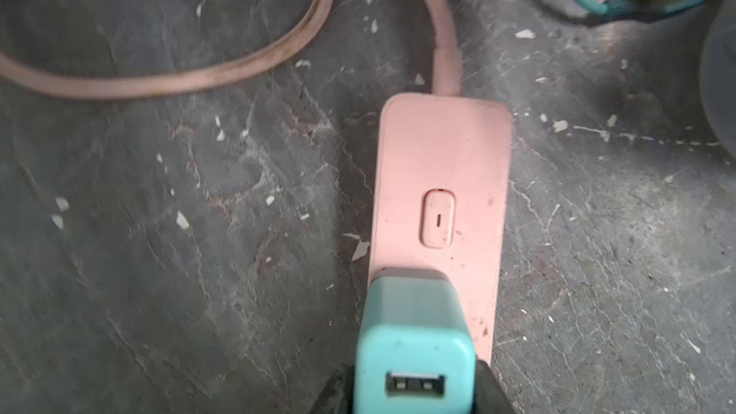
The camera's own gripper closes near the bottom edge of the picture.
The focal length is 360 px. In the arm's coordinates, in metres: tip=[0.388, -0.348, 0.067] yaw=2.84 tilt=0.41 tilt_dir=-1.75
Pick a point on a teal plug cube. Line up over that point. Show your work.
Teal plug cube: pixel (412, 410)
Where the gripper would land: (409, 386)
Error right in the image ~ 0.002 m
Error up in the image ~ 0.007 m, ignoring height (the point only appears below the landing spot because of the viewpoint)
Image right, in the arm's axes = (cos(yaw), sin(yaw)) = (cos(2.84), sin(2.84)) = (-0.955, 0.297)
Image up, in the arm's axes = (-sin(yaw), cos(yaw)) = (-0.297, -0.955)
Move = error right * image right + error up * image up = 0.002 * (-0.955, 0.297) + 0.007 * (-0.297, -0.955) = (-0.004, -0.006) m
New position = tip + move = (0.388, -0.348) + (-0.004, -0.006) = (0.384, -0.354) m
Distance to move = sqrt((-0.004)**2 + (-0.006)**2) = 0.007 m
Lined up to begin with (within 0.02 m)? 0.007 < 0.02, so yes
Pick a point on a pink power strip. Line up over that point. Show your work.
Pink power strip: pixel (444, 158)
Where the gripper would land: (409, 386)
Error right in the image ~ 0.011 m
Error up in the image ~ 0.057 m
Image right, in the arm's axes = (cos(yaw), sin(yaw)) = (cos(2.84), sin(2.84)) = (-0.955, 0.297)
Image up, in the arm's axes = (-sin(yaw), cos(yaw)) = (-0.297, -0.955)
Move = error right * image right + error up * image up = 0.011 * (-0.955, 0.297) + 0.057 * (-0.297, -0.955) = (-0.027, -0.051) m
New position = tip + move = (0.388, -0.348) + (-0.027, -0.051) = (0.361, -0.399) m
Distance to move = sqrt((-0.027)**2 + (-0.051)**2) = 0.058 m
Lined up to begin with (within 0.02 m)? 0.058 >= 0.02, so no
